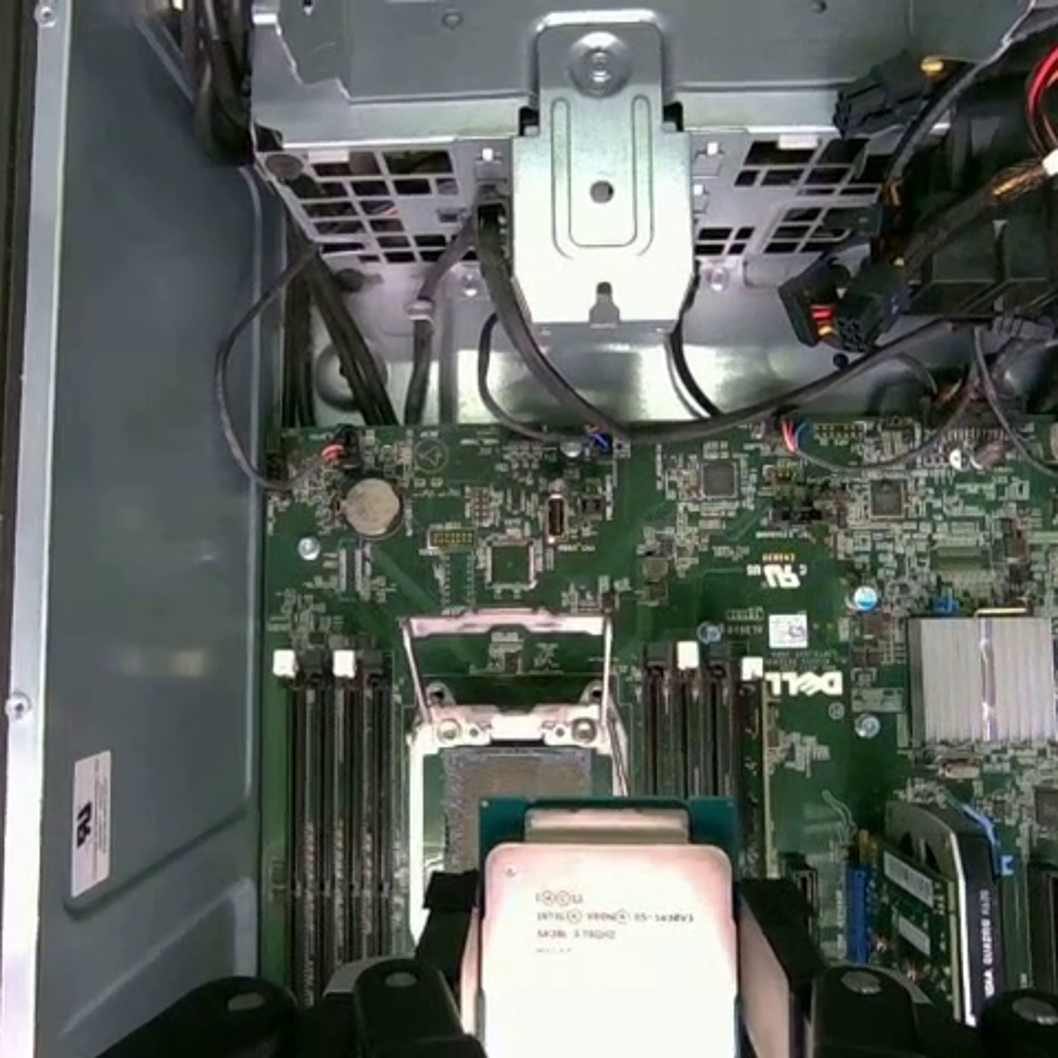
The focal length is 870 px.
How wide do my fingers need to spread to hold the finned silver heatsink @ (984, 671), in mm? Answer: ~46 millimetres
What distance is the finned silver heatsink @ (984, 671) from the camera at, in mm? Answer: ~289 millimetres
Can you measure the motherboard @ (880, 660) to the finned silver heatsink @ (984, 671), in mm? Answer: ~32 millimetres
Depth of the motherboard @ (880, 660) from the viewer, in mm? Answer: ~301 millimetres
